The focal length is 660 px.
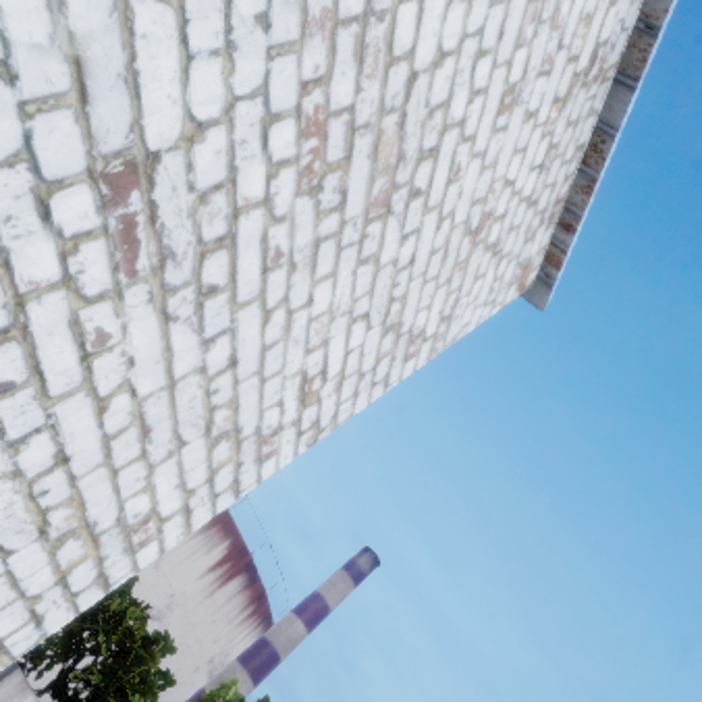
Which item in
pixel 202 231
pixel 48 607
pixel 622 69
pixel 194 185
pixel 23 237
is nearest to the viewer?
pixel 23 237

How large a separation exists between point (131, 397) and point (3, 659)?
2.50 meters

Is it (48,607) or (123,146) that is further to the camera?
(48,607)

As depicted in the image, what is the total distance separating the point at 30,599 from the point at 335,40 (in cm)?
454

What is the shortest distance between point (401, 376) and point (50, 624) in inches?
157

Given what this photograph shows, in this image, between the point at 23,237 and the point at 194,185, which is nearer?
the point at 23,237

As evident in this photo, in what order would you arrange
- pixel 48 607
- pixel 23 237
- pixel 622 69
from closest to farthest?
pixel 23 237
pixel 48 607
pixel 622 69

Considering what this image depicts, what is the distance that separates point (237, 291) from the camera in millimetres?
4756

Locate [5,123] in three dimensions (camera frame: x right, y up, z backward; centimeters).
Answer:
(-145, 99, -293)

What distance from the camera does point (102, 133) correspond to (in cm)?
326

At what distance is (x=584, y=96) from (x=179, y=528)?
5.85m

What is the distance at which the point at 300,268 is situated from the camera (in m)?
5.09

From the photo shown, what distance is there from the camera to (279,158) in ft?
13.7

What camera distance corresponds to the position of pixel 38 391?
4114mm

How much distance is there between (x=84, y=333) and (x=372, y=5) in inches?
101

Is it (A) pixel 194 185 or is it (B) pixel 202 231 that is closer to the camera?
(A) pixel 194 185

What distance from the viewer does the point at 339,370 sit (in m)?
6.65

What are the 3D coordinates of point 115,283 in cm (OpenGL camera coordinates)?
(-131, 41, -395)

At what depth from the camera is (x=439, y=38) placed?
443 cm

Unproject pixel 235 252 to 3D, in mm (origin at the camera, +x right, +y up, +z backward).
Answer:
(-739, 677, -4468)

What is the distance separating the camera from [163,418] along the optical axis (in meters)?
5.13

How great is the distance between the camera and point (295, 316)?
5.48 m

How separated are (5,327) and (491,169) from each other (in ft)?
14.2
